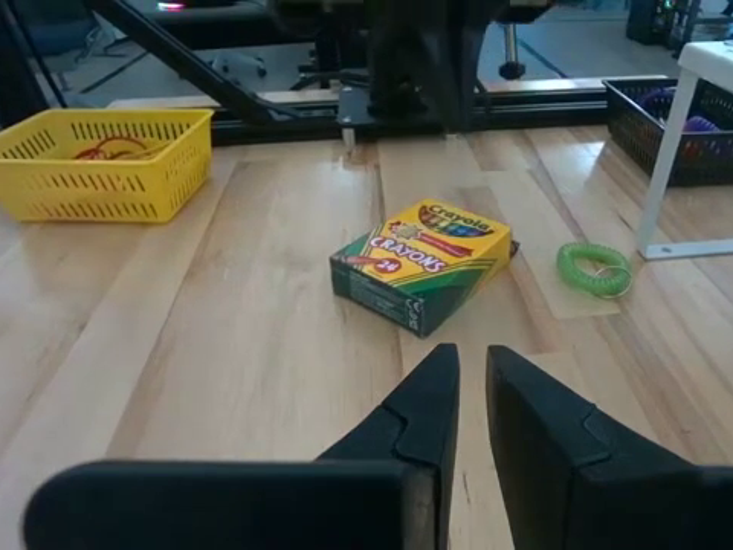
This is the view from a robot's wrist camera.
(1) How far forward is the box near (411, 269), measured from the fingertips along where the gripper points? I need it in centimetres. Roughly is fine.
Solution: Roughly 17 cm.
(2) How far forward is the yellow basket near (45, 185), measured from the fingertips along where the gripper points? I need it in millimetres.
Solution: About 264 mm, forward only.
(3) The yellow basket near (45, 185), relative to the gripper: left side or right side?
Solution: My answer: left.
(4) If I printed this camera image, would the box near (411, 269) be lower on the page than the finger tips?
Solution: No.
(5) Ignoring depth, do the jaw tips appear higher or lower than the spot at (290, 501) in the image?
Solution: The jaw tips are higher in the image.
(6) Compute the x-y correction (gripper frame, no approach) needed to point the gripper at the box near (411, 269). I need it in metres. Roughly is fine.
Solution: Go 0.02 m left and 0.04 m down.
